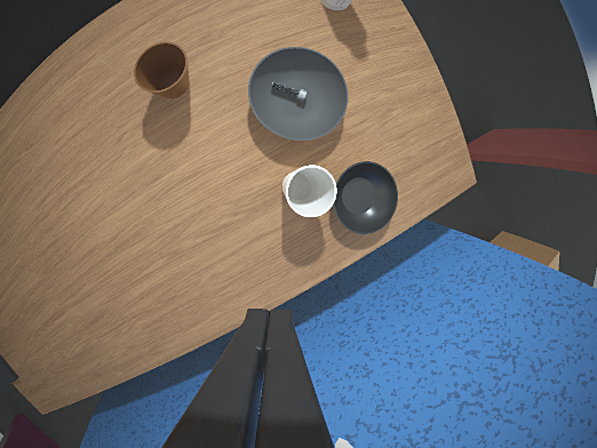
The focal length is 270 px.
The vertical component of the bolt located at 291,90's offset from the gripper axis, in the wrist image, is 146 mm up.
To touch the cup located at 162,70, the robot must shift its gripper 211 mm left, 197 mm up and 336 mm forward.
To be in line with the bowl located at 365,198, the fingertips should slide 135 mm right.
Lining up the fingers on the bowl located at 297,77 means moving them 9 mm right and 175 mm up.
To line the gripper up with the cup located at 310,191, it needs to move 31 mm right.
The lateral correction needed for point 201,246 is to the left.
